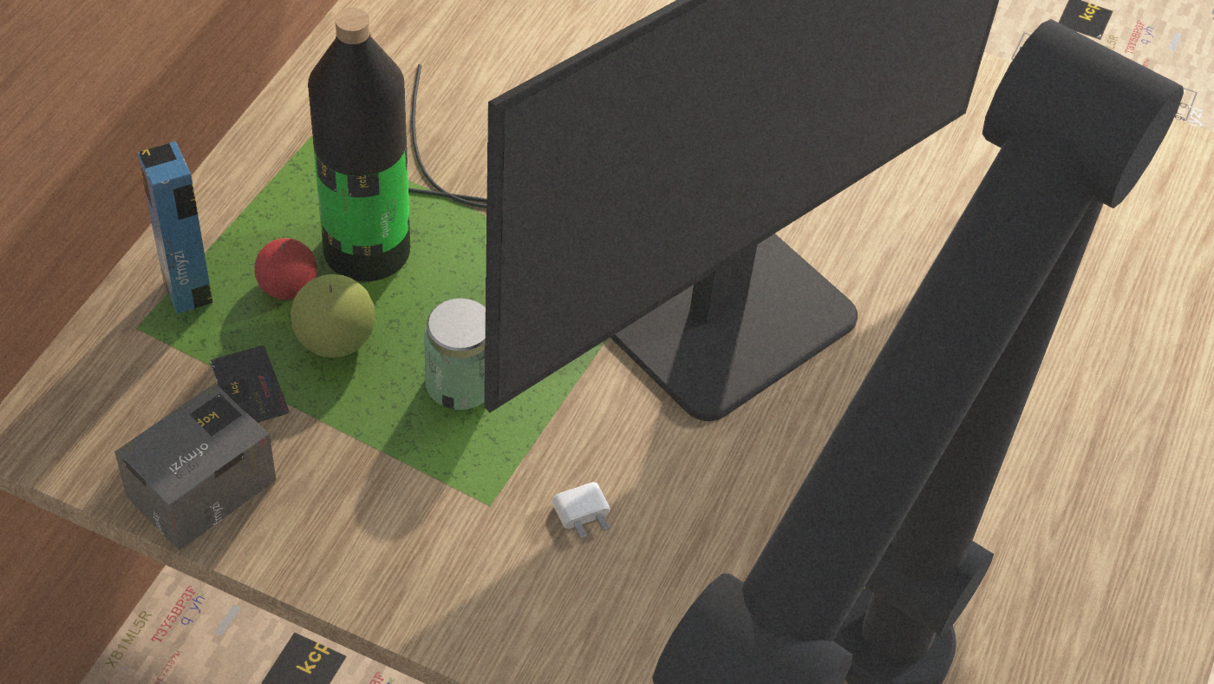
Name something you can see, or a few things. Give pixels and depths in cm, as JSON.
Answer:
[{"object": "box", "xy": [196, 465], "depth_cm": 164.5}, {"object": "monitor", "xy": [701, 183], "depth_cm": 163.9}]

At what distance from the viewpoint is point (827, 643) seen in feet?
3.513

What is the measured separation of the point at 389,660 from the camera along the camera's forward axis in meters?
1.641

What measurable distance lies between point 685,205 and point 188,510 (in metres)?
0.512

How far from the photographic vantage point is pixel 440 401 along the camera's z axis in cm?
178.0

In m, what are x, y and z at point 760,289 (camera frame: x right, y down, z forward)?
(0.155, -0.053, 1.890)

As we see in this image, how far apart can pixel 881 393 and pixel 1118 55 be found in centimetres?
24.1

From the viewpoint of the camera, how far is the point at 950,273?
1.080 metres

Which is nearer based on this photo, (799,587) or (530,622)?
(799,587)

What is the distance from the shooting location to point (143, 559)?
263.5 cm

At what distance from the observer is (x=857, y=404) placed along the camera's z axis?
3.566ft

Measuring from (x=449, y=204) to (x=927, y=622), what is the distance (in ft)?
2.320

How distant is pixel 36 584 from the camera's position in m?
2.358

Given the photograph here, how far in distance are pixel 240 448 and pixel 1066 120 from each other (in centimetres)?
85.8

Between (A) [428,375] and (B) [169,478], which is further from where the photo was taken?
(A) [428,375]

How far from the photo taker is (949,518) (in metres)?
1.422

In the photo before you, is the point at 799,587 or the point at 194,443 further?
the point at 194,443

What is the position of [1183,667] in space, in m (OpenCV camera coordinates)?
(0.511, 0.289, 1.666)
